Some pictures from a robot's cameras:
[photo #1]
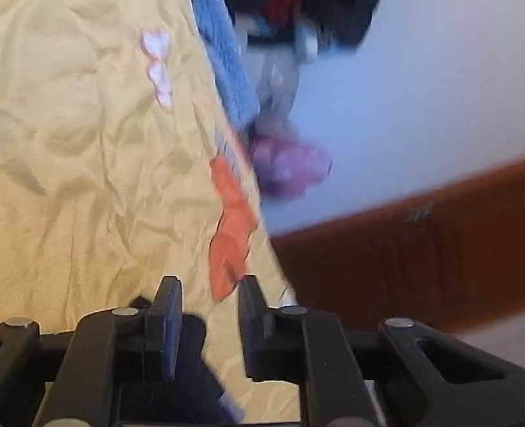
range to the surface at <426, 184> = 2.3 m.
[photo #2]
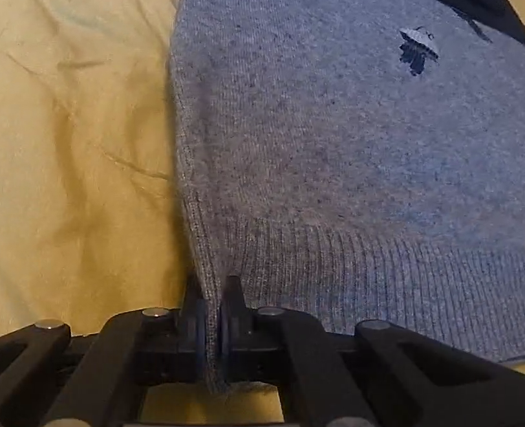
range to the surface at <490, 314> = 0.2 m.
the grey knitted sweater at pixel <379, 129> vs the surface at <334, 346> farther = The grey knitted sweater at pixel <379, 129>.
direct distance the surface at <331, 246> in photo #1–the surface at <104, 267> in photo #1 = 2.2 m.
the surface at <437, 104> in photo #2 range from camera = 0.3 m.
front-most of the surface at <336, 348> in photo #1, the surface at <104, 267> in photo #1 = The surface at <336, 348> in photo #1.
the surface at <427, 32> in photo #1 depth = 2.0 m.
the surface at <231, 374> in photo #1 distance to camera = 0.4 m.
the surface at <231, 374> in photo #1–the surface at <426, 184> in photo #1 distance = 2.1 m.
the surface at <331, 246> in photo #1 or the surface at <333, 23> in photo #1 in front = The surface at <333, 23> in photo #1.
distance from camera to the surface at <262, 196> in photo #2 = 0.2 m.
